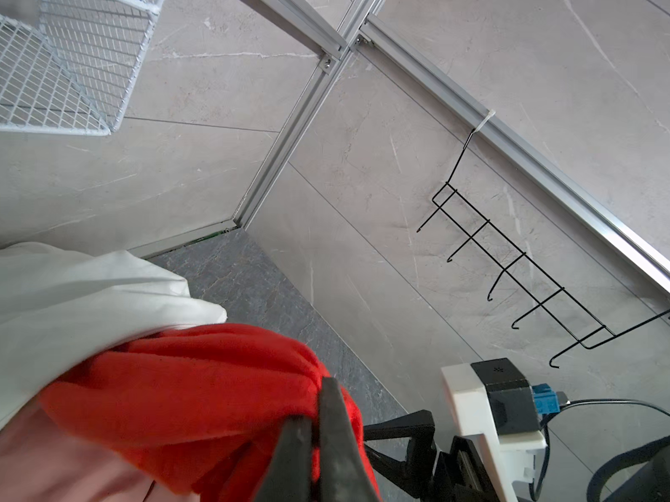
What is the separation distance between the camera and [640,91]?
16.16 inches

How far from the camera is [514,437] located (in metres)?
0.181

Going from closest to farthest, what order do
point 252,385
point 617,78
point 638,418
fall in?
point 252,385, point 617,78, point 638,418

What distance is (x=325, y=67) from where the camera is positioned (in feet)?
1.717

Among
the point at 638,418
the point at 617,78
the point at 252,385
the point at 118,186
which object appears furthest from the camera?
the point at 638,418

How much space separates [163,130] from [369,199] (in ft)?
1.271

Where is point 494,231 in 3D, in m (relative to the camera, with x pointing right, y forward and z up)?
(0.285, 0.525, 0.034)

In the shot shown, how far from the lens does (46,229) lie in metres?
0.323

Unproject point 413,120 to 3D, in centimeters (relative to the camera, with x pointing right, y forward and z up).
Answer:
(14.4, 52.5, 22.7)

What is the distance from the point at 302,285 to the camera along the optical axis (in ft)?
2.380

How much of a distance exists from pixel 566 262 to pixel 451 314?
206 millimetres

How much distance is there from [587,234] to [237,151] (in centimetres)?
60.5

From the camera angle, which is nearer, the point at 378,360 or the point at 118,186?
the point at 118,186

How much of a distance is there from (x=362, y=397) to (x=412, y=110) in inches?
20.58

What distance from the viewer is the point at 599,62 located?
417 millimetres

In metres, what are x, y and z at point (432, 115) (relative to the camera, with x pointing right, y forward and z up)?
(0.174, 0.511, 0.230)

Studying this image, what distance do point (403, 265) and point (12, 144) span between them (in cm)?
58.9

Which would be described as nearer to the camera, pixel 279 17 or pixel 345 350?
pixel 279 17

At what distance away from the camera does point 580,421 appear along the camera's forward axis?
21.98 inches

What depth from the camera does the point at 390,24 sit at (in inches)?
19.59

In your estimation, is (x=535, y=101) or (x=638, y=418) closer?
(x=535, y=101)

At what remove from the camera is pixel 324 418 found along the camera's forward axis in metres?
0.077

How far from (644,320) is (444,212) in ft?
1.088
